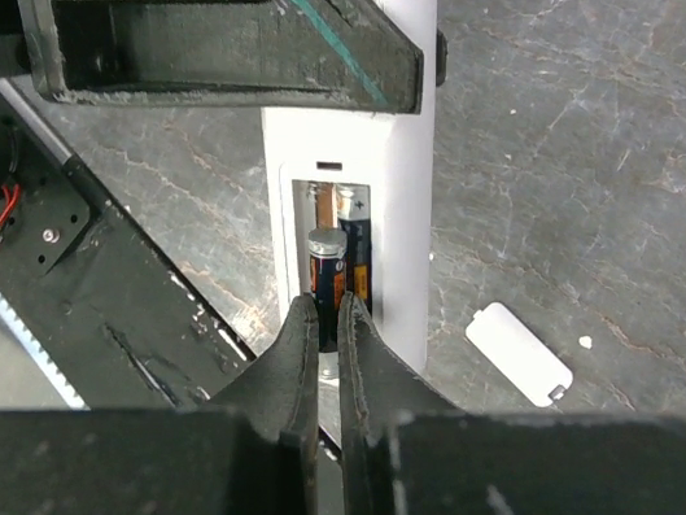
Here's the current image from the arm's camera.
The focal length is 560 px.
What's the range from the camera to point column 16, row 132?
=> 0.404 meters
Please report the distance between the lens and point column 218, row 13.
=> 0.123 meters
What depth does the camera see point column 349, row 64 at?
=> 0.117 meters
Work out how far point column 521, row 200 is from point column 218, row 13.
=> 0.239 meters
